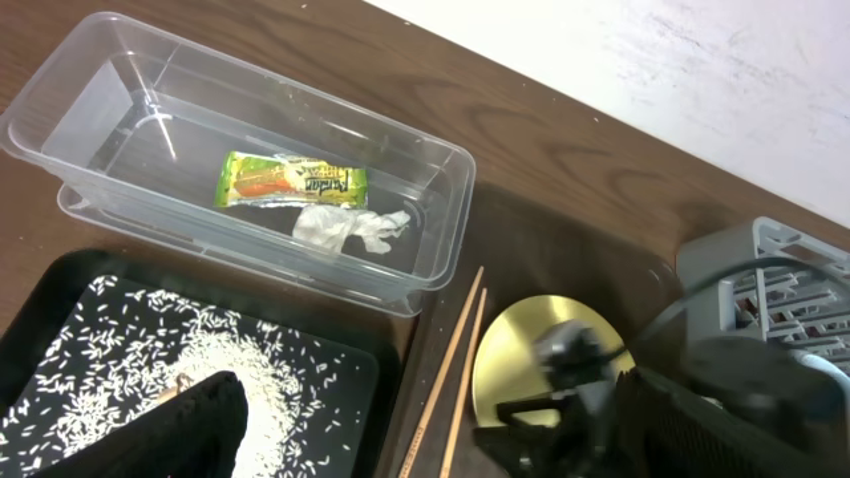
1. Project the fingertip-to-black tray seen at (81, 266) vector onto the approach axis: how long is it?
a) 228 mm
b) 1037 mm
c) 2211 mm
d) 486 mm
a) 228 mm
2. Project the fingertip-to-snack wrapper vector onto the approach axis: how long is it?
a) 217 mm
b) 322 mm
b) 322 mm
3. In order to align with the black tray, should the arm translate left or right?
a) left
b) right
a) left
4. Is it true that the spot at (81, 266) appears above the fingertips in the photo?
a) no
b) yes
b) yes
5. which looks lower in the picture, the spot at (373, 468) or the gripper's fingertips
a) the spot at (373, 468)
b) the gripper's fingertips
a) the spot at (373, 468)
